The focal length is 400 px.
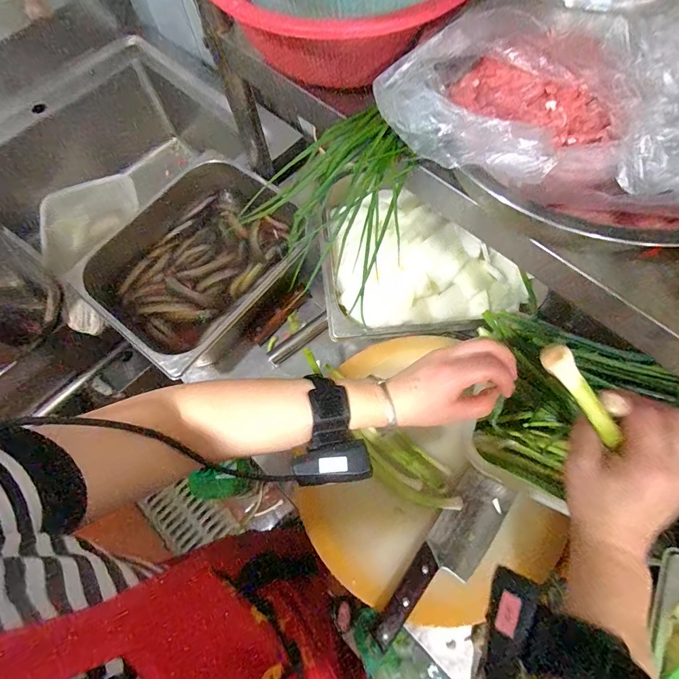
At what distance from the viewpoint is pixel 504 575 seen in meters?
0.30

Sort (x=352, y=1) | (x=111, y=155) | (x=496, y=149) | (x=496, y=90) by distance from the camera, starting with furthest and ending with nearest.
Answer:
1. (x=111, y=155)
2. (x=496, y=90)
3. (x=352, y=1)
4. (x=496, y=149)

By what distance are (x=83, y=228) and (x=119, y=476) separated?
3.252 feet

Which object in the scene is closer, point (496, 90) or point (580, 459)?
point (580, 459)

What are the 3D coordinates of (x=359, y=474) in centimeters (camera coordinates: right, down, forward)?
(1.8, 12.0, 35.2)

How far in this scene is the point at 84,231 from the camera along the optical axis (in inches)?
41.29

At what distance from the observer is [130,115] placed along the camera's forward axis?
100.8 cm

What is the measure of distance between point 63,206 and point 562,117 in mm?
1096

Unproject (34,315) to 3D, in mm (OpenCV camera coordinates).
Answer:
(-482, -38, 625)

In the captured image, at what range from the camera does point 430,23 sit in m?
0.32

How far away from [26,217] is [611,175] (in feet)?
3.88

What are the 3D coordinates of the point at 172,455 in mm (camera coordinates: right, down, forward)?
(-133, 92, 314)

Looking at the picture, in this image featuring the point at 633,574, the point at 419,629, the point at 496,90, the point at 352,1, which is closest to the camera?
the point at 633,574

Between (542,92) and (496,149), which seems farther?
(542,92)

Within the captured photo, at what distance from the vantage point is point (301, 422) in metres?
0.36

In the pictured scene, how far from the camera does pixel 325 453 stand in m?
0.36

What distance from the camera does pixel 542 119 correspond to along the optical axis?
0.31m

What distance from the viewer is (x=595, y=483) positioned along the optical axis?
0.28 metres

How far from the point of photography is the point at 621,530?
276 mm

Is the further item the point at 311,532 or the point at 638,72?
the point at 311,532

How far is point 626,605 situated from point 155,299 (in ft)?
2.15

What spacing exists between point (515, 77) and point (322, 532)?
0.52 metres

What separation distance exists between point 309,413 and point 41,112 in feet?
3.25
